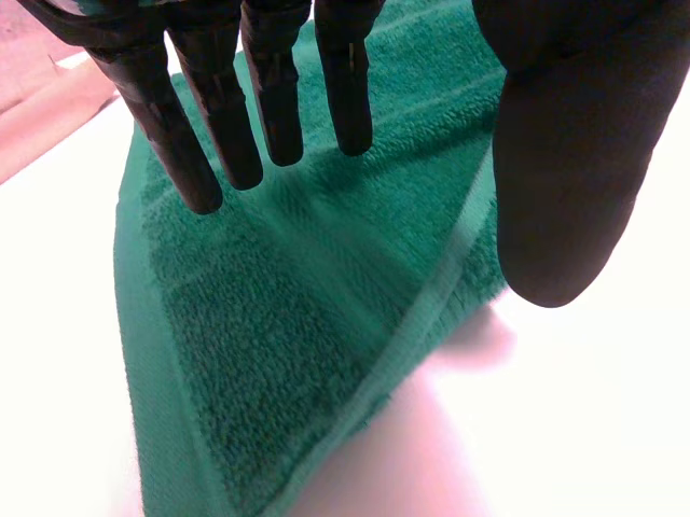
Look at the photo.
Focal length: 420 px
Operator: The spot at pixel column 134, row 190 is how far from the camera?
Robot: The camera's distance to the spot at pixel column 134, row 190 comes out to 0.235 m.
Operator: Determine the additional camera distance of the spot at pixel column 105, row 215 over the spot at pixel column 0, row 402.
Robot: Subtracting the depth of the spot at pixel column 0, row 402 from that of the spot at pixel column 105, row 215 gives 0.071 m.
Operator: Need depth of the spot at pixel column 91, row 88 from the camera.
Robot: The depth at the spot at pixel column 91, row 88 is 0.351 m.
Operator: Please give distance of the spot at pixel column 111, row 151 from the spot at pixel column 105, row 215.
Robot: Measured in 3D, the distance from the spot at pixel column 111, row 151 to the spot at pixel column 105, row 215 is 0.084 m.
